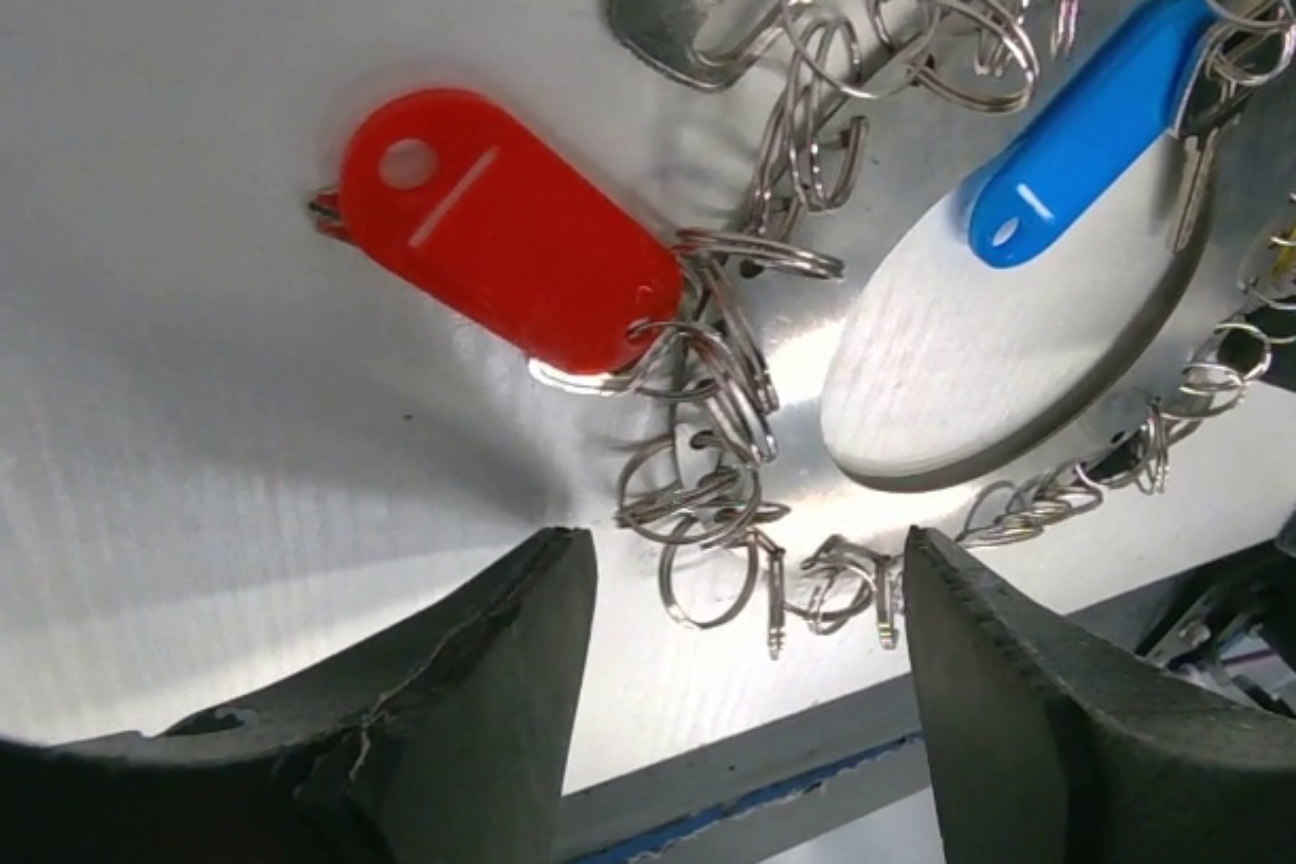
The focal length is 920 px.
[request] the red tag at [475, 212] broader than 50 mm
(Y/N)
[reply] N
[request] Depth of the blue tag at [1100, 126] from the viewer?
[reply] Close to 140 mm.
